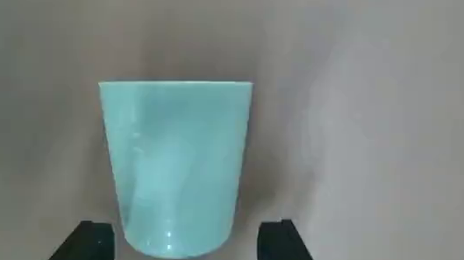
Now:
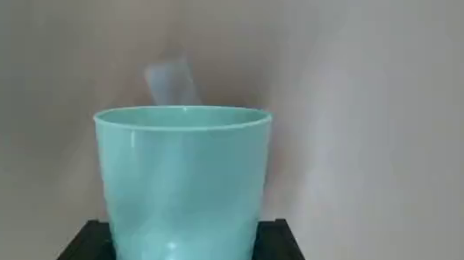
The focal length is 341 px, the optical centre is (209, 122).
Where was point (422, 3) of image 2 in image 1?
[446, 75]
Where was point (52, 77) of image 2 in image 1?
[32, 134]
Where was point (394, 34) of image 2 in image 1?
[415, 107]
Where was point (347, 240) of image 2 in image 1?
out of view
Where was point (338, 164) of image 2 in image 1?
[349, 247]
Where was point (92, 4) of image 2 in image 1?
[82, 56]
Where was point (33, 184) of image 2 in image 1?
[5, 253]
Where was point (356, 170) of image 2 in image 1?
[369, 255]
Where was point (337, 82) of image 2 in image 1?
[351, 157]
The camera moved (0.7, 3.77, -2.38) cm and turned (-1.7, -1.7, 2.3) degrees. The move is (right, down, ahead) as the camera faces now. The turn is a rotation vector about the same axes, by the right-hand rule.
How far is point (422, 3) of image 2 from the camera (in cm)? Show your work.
In image 1: (446, 75)
Lens distortion: small
Without the rotation = (446, 75) rotated by (1.7, 1.7, -2.3) degrees = (460, 54)
Disparity in y = 54 - 3 = 51 px
Pixels from centre = 54 - 122 = -68 px
Depth = (focal length * move down - pixels from centre * move ahead) / disparity = (341 * 3.77 - (-68) * (-2.38)) / 51 = (1285.57 - 161.84) / 51 = 1123.73 / 51 = 22.0 cm
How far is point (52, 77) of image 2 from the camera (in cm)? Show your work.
In image 1: (32, 134)
Lens distortion: small
Without the rotation = (32, 134) rotated by (1.7, 1.7, -2.3) degrees = (45, 131)
Disparity in y = 131 - 77 = 54 px
Pixels from centre = 131 - 122 = 9 px
Depth = (focal length * move down - pixels from centre * move ahead) / disparity = (341 * 3.77 - 9 * (-2.38)) / 54 = (1285.57 - (-21.42)) / 54 = 1306.99 / 54 = 24.2 cm
